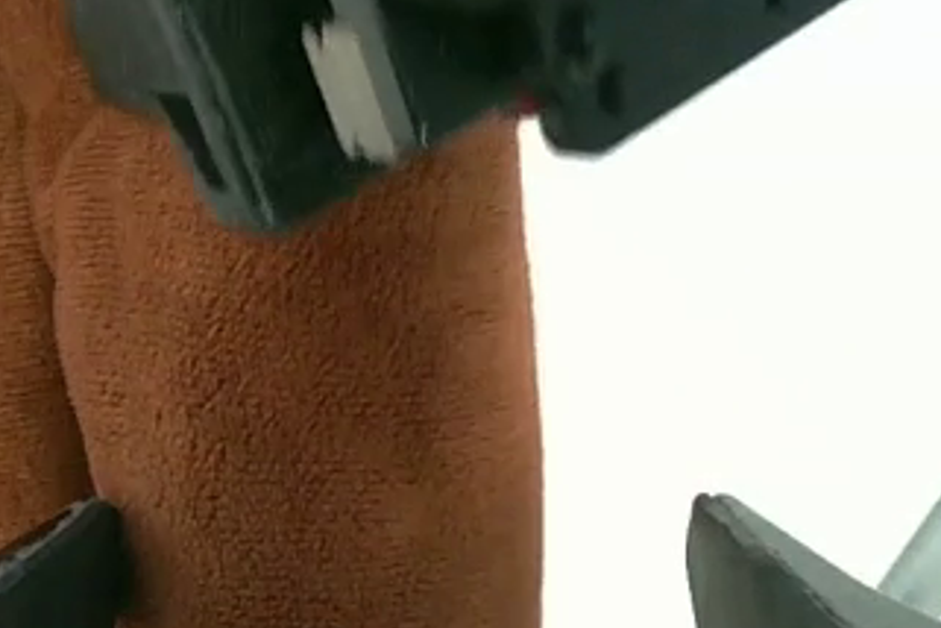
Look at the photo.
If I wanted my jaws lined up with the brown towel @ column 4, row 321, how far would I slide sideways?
Left: 0.05 m.

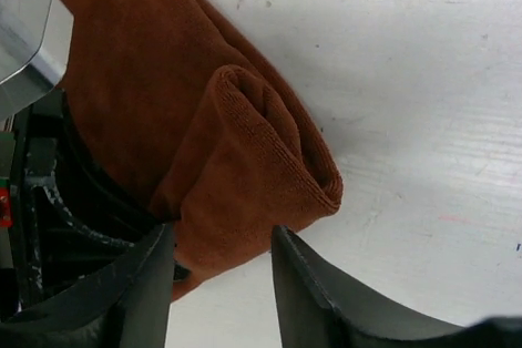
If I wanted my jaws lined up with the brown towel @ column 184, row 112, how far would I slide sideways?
Left: 0.02 m.

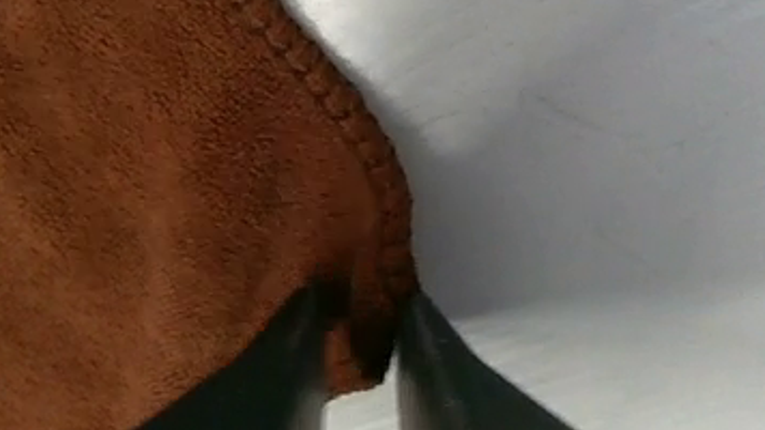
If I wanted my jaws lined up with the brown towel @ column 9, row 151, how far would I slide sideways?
Left: 0.06 m.

